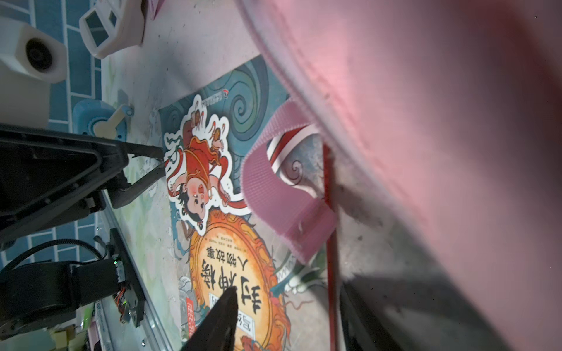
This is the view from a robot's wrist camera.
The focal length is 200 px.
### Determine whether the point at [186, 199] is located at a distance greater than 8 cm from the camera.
yes

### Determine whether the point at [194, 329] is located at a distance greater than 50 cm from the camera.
no

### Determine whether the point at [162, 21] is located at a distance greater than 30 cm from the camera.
no

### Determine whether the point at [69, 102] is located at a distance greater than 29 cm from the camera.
yes

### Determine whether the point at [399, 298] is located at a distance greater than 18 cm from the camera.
no

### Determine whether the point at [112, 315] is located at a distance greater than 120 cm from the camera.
no

